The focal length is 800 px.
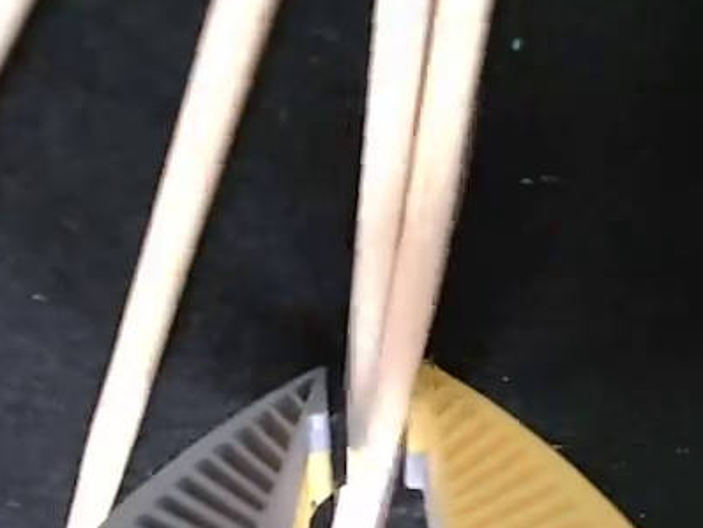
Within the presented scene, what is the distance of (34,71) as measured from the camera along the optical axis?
3.71 inches

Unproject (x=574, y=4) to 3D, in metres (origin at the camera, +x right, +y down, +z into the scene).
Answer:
(0.026, -0.030, 0.092)

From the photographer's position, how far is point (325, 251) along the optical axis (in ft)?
0.350

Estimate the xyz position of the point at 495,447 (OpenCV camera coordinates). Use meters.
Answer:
(0.018, 0.024, 0.102)

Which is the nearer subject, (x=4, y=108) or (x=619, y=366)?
(x=4, y=108)

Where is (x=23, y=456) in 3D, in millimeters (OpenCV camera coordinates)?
(-49, 29, 123)

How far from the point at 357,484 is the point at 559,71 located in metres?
0.066

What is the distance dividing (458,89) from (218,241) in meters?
0.036

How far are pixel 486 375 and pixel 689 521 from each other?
0.049 metres

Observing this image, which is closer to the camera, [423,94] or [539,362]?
[423,94]

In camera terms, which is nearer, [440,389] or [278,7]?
[278,7]

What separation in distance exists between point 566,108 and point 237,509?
62 millimetres

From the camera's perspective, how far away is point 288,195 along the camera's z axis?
102 millimetres

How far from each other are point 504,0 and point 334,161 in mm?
28

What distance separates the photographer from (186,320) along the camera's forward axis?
0.366ft

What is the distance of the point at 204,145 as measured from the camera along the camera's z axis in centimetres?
9.8

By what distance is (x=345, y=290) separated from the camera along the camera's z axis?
0.110 m

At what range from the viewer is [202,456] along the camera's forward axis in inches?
3.99

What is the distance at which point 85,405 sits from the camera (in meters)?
0.118

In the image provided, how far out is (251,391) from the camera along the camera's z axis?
118 mm
